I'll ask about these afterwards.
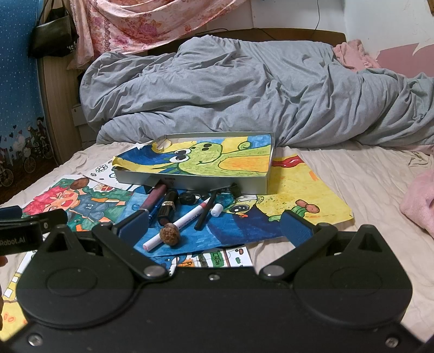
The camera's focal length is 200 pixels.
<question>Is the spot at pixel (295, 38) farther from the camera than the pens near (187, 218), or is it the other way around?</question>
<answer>That would be the spot at pixel (295, 38).</answer>
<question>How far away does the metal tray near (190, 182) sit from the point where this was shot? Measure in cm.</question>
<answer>37.2 centimeters.</answer>
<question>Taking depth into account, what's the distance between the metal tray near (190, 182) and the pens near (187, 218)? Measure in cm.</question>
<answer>Around 9.1 centimeters.</answer>
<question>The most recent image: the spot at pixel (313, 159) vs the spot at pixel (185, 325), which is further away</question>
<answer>The spot at pixel (313, 159) is deeper.</answer>
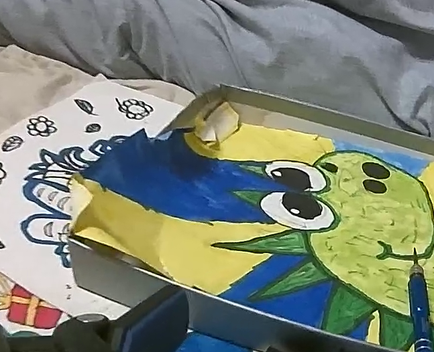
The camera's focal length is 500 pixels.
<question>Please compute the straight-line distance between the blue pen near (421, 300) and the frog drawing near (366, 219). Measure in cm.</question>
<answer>Somewhere around 9.5 centimeters.</answer>
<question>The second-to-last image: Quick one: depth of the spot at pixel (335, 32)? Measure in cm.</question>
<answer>About 103.5 centimeters.</answer>
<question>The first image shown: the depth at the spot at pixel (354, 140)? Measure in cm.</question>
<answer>The spot at pixel (354, 140) sits about 50.6 centimeters away.</answer>
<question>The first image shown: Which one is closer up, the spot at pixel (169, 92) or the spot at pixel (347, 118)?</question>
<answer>The spot at pixel (347, 118) is closest.</answer>
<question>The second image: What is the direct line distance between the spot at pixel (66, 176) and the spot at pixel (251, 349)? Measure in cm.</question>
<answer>Straight line: 20.0 centimeters.</answer>
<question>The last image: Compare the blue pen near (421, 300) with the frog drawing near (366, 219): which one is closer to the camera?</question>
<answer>the blue pen</answer>
